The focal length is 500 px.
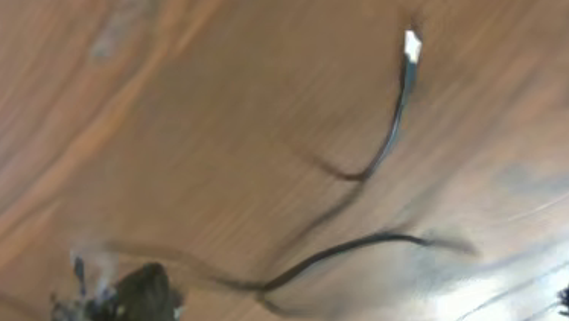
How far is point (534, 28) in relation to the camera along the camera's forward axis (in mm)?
232

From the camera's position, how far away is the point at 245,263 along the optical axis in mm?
333

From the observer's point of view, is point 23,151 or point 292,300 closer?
point 292,300

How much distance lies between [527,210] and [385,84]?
104 mm

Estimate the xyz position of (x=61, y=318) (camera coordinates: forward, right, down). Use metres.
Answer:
(0.406, -0.165, 0.118)

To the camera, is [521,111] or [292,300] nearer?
[521,111]

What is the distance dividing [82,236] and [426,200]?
250mm

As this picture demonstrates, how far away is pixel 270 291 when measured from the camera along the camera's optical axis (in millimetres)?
331

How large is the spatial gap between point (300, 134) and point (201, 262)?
11.6cm

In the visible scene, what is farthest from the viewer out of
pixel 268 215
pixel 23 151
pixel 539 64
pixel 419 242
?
pixel 23 151

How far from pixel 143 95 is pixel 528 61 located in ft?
0.774

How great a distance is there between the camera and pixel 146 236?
1.179ft

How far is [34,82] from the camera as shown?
1.203 ft

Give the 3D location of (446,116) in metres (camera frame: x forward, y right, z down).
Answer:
(0.260, 0.089, -0.024)

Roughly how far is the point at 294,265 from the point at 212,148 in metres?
0.091

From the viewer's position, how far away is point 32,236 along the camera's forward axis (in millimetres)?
401

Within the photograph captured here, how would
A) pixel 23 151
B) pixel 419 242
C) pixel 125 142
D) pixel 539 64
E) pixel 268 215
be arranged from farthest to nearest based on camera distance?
pixel 23 151 > pixel 125 142 > pixel 268 215 > pixel 419 242 > pixel 539 64

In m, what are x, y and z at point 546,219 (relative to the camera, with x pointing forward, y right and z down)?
(0.251, 0.142, 0.033)

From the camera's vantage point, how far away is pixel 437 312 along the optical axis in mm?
288

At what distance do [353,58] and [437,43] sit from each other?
4.7 centimetres

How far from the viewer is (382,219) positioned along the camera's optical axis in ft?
0.946

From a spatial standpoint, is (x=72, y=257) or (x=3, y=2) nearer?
(x=3, y=2)

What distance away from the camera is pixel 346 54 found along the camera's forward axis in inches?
10.80
